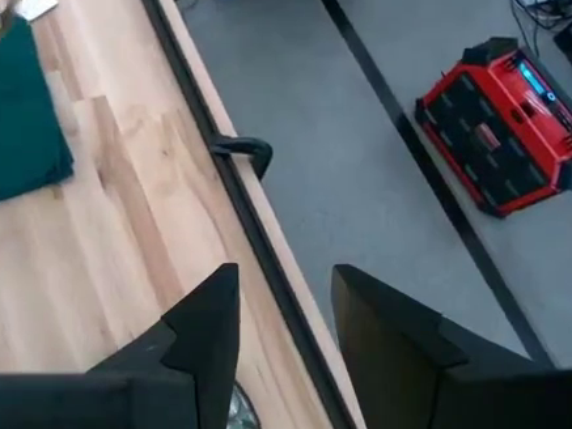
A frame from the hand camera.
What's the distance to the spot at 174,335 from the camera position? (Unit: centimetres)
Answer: 6.6 centimetres.
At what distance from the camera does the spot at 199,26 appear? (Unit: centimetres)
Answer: 160.4 centimetres.
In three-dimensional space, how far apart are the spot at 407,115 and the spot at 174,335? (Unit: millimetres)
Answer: 1791 millimetres.
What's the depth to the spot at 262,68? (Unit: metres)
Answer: 1.619 metres.
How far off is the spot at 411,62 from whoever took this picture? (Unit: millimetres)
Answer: 1843 millimetres.
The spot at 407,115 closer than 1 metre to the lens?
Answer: No.
